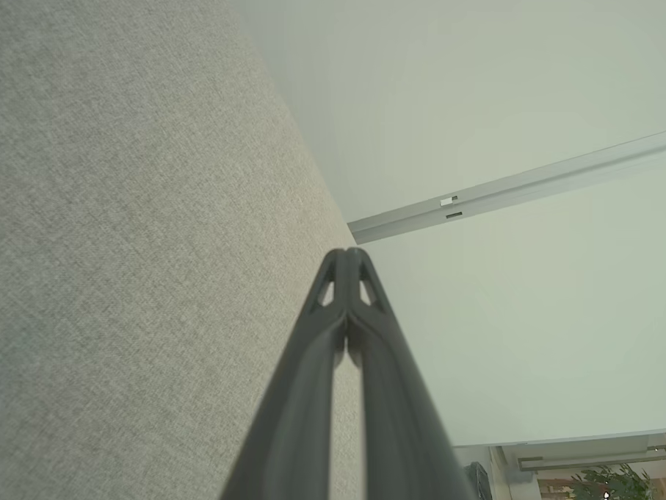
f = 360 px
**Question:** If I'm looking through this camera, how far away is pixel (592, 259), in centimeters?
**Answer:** 78.7 centimeters.

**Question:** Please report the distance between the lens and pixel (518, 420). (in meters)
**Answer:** 1.167 meters.

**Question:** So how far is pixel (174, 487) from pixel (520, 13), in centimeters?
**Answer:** 71.5 centimeters.

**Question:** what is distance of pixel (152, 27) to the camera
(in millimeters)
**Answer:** 218 millimeters.

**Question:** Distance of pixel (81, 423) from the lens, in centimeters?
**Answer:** 13.7 centimeters.

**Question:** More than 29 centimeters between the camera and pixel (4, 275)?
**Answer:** Nope.

